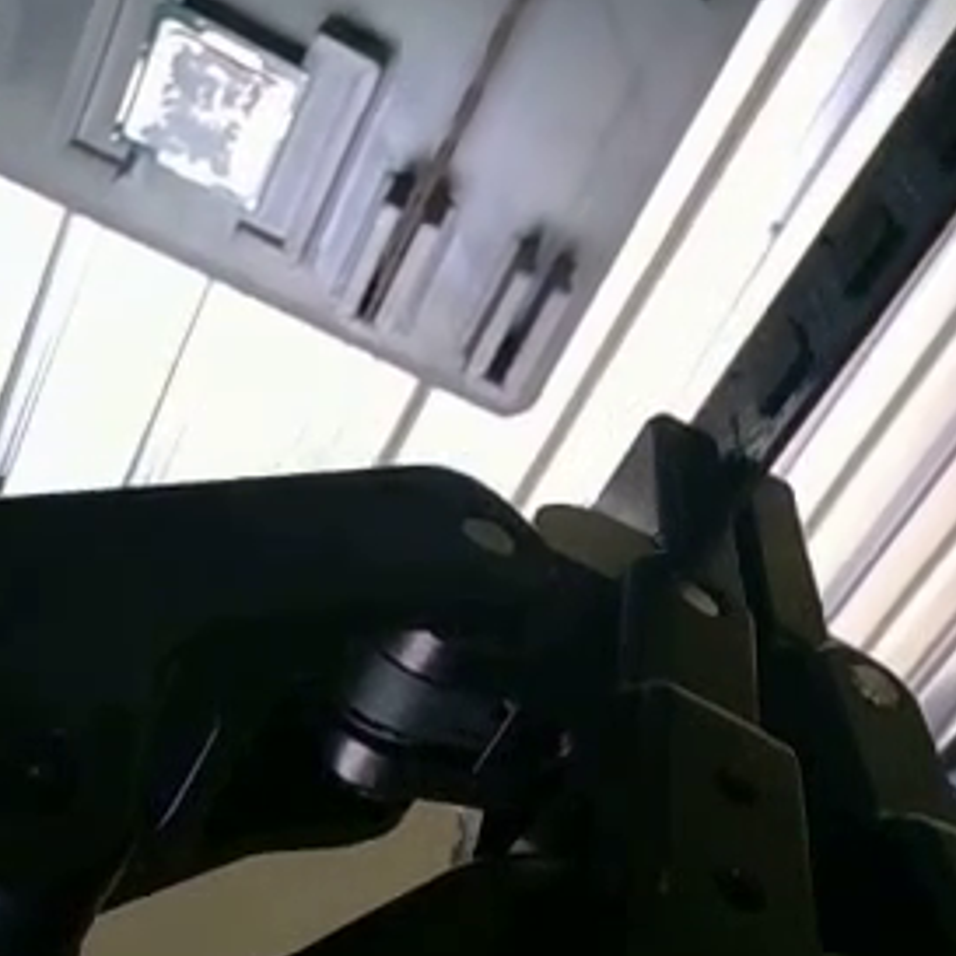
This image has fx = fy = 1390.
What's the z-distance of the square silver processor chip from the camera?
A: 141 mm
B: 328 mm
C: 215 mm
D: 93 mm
B
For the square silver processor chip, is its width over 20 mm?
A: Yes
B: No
A
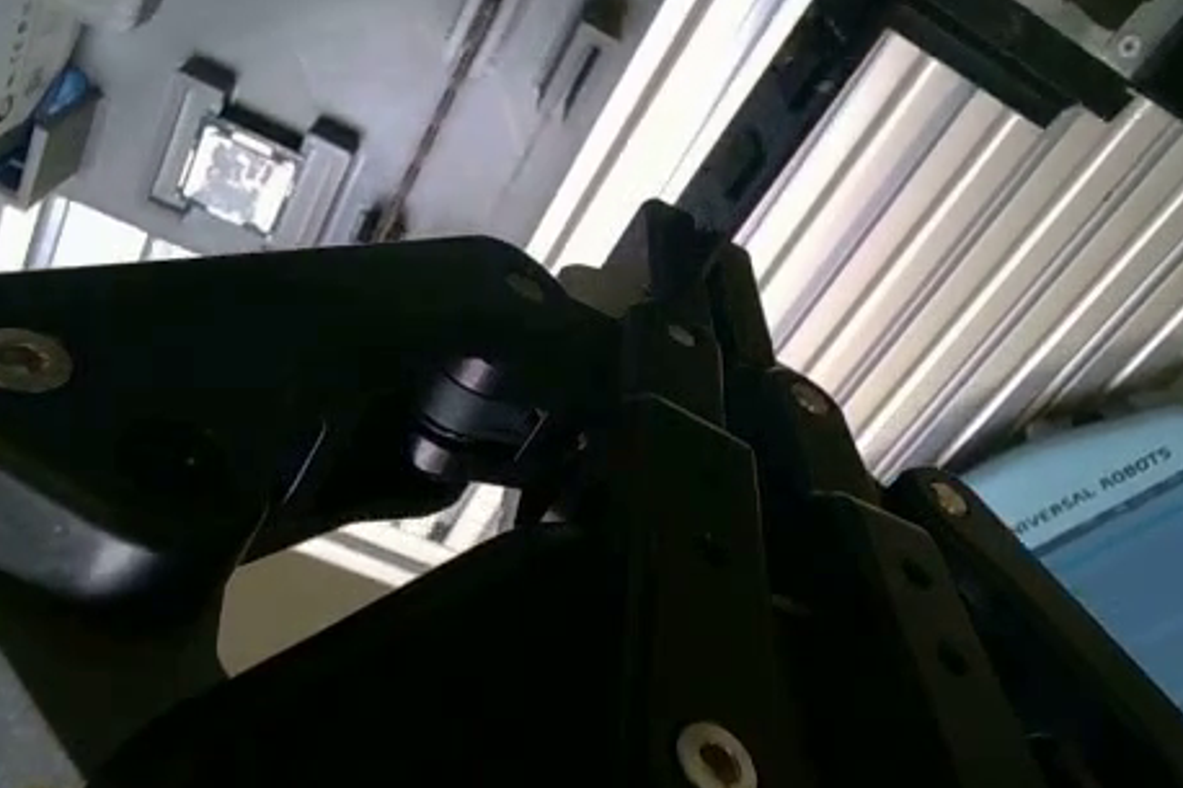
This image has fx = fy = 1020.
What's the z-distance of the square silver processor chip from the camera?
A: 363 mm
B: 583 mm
A
